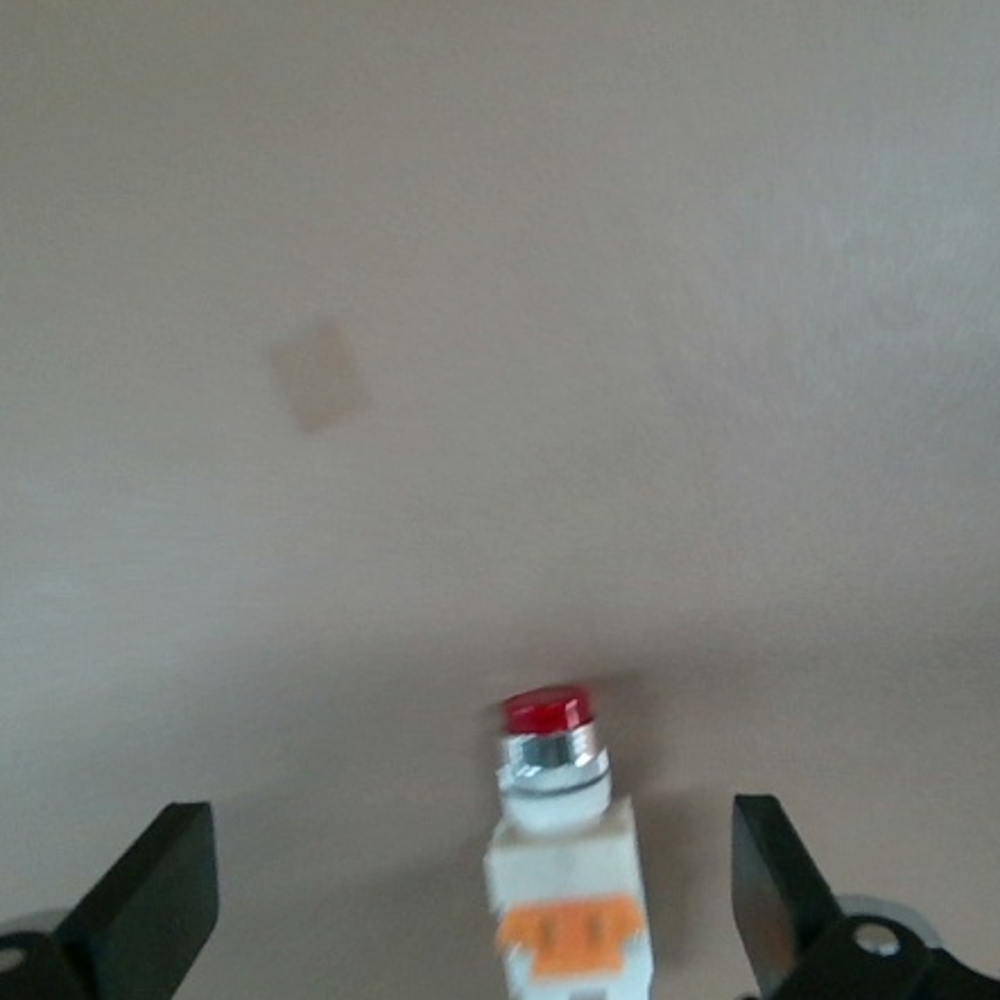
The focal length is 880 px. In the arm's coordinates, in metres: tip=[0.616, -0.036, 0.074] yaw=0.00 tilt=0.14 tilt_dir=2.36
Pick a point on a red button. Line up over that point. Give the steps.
Red button: at (555, 709)
Spot straight below the gripper: (516, 732)
Error right in the picture ≈ 0.010 m
Error up in the picture ≈ 0.006 m
Picture right, in the arm's axes = (cos(yaw), sin(yaw)) = (cos(0.00), sin(0.00)) = (1.000, 0.000)
Picture up, in the arm's axes = (-sin(yaw), cos(yaw)) = (0.000, 1.000)
Move = error right × picture right + error up × picture up = 0.010 × (1.000, 0.000) + 0.006 × (0.000, 1.000) = (0.010, 0.006) m
Target = tip + move = (0.616, -0.036) + (0.010, 0.006) = (0.626, -0.030) m
Length of the move = √(0.010² + 0.006²) = 0.012 m
Lined up to begin with (within 0.02 m)? 0.012 < 0.02, so yes
